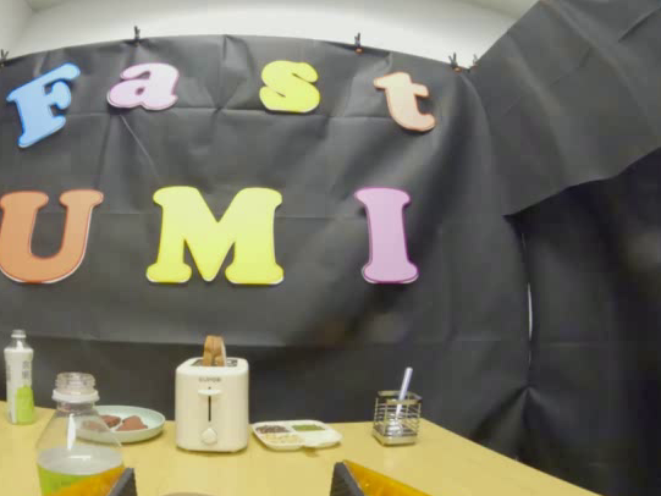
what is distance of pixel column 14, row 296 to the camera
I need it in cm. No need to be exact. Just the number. 75
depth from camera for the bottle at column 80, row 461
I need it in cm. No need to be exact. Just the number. 16
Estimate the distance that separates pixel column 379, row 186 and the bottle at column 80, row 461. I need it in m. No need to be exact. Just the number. 1.03
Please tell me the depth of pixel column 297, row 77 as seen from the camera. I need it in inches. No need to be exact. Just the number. 45
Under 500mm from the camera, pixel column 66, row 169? No
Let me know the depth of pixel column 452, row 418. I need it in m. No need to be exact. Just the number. 0.94
